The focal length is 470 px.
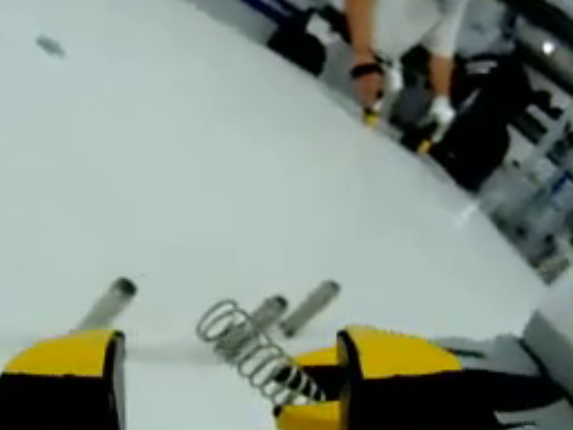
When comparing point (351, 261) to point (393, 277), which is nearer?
point (351, 261)

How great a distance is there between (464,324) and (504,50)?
235.7 cm

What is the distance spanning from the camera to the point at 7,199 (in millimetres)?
264

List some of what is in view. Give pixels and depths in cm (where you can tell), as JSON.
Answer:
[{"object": "spring", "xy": [253, 350]}, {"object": "person", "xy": [400, 10], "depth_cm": 148.6}, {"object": "bare metal pin", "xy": [110, 295], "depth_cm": 20.8}]

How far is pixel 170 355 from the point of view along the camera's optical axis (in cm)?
27.4

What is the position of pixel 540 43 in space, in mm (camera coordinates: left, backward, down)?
(-2175, -3369, -1288)

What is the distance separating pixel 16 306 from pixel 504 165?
104.43 inches

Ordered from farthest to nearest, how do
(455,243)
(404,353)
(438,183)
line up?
(438,183) > (455,243) > (404,353)

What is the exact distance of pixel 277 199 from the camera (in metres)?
0.552

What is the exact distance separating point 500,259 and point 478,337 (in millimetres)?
640

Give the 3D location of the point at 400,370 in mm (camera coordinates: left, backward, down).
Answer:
(-24, -93, 33)

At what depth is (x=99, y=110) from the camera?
1.380ft

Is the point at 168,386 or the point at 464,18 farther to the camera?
the point at 464,18

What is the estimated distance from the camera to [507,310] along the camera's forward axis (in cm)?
88.7

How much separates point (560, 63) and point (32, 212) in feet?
13.444

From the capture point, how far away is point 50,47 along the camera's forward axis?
0.435 m

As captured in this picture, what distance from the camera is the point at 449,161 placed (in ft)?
8.189

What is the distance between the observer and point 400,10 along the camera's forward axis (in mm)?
1486
